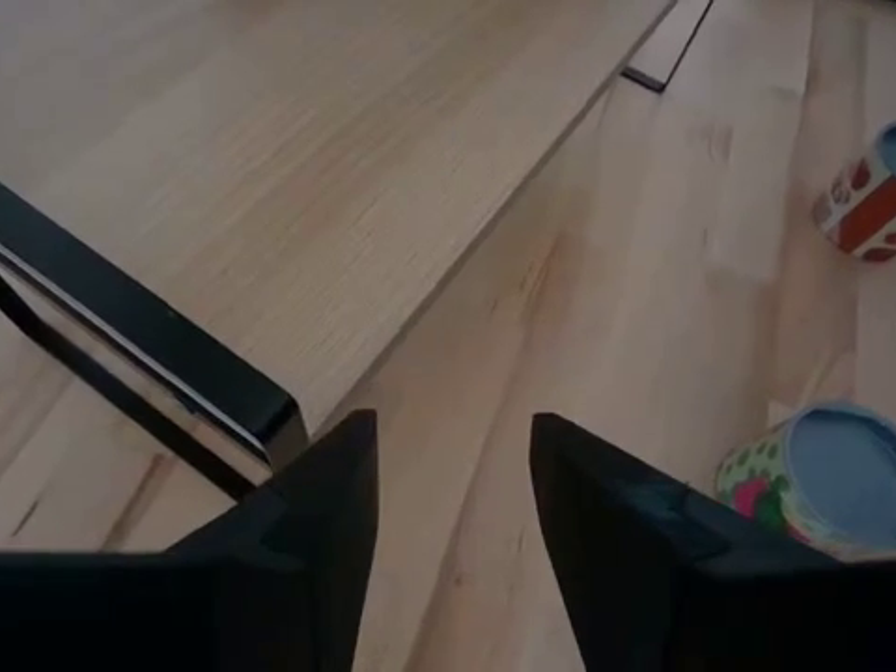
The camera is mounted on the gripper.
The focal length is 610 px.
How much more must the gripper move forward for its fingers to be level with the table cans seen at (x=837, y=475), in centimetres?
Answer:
12.9 centimetres.
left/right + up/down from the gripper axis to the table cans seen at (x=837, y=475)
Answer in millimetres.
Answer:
Right: 174 millimetres; down: 87 millimetres.
